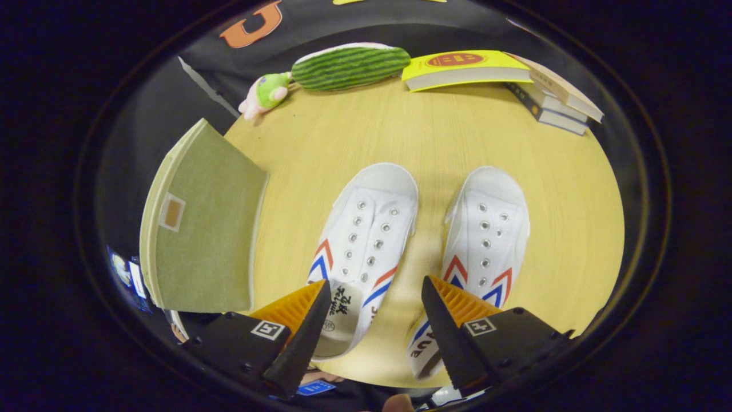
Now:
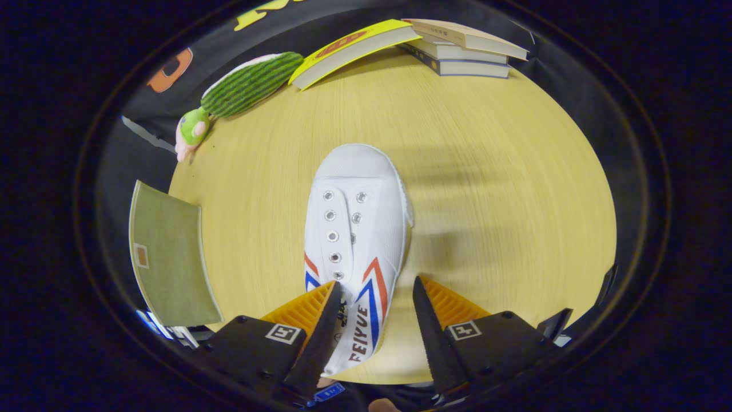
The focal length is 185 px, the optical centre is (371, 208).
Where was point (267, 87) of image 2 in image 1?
[374, 75]
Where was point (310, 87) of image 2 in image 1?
[420, 92]
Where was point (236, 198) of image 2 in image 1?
[336, 177]
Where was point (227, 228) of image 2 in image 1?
[314, 206]
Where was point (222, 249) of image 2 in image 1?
[297, 228]
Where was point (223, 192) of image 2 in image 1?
[313, 166]
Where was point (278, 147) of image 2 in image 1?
[400, 140]
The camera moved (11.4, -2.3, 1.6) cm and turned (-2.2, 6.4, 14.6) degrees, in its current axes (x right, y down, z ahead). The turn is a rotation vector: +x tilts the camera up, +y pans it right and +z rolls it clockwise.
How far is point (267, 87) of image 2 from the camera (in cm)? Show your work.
Match in image 1: (374, 75)
Lens distortion: too large to triangulate
Estimated depth ≈ 27.3 cm
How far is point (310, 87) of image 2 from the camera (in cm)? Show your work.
Match in image 1: (420, 92)
Lens distortion: too large to triangulate
Estimated depth ≈ 26.1 cm
